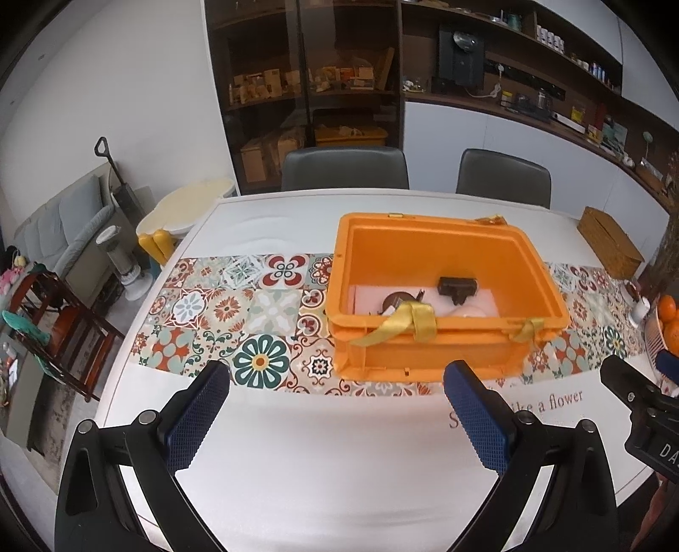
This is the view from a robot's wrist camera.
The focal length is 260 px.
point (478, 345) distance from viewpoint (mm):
275
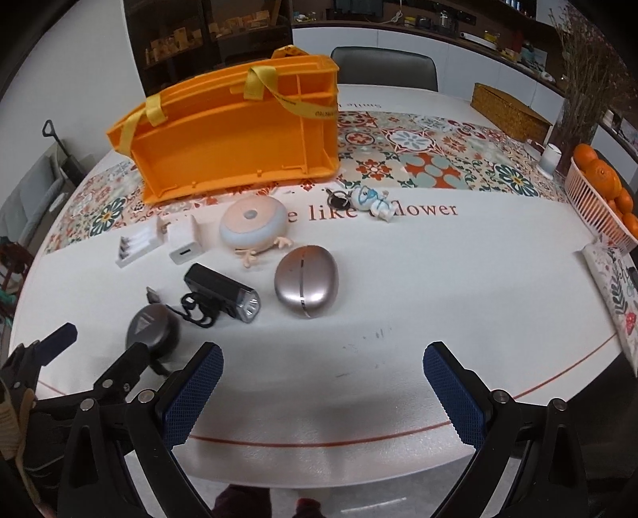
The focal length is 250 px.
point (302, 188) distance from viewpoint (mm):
292
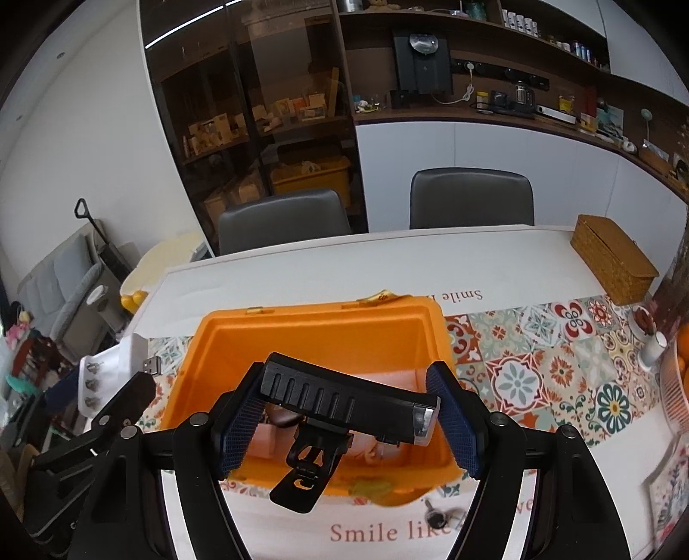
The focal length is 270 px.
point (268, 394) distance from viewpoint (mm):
91
